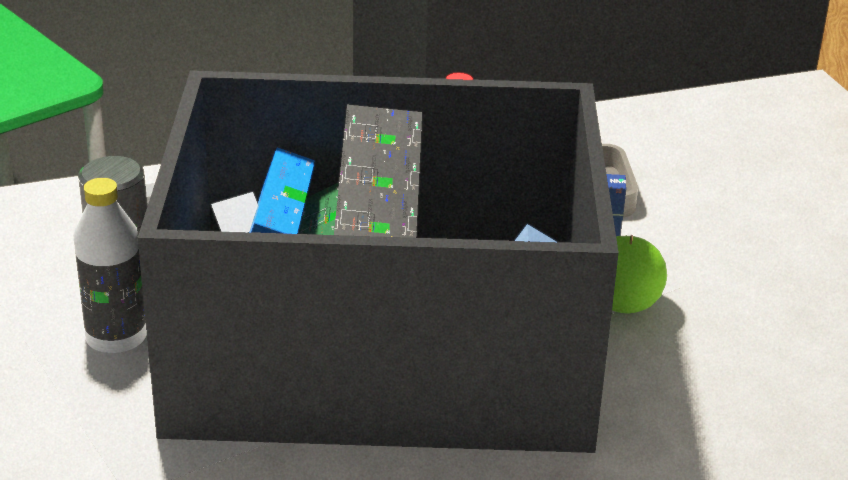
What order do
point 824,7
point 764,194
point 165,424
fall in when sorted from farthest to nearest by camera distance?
1. point 824,7
2. point 764,194
3. point 165,424

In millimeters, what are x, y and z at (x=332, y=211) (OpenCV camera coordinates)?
(-90, -28, 1519)

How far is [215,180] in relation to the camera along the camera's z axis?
1589 mm

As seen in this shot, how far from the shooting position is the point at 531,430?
4.568ft

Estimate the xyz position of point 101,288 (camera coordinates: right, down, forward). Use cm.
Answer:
(-30.6, 4.6, 146.6)

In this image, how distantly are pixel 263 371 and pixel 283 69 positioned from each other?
221.8cm

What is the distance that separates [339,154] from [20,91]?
3.421 ft

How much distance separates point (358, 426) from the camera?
1.394 m

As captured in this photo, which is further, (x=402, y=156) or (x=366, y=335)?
(x=402, y=156)

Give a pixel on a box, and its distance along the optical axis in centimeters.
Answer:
(283,194), 146.1 centimeters

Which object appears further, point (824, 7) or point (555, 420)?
point (824, 7)

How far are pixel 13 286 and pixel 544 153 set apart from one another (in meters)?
0.564

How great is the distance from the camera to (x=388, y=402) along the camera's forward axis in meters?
1.377

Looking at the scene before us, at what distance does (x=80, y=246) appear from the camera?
1448 mm

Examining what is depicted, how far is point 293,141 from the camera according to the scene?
156.1cm

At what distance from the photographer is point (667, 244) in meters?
1.694

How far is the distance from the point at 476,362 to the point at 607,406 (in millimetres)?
177

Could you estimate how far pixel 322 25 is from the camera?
12.163 feet
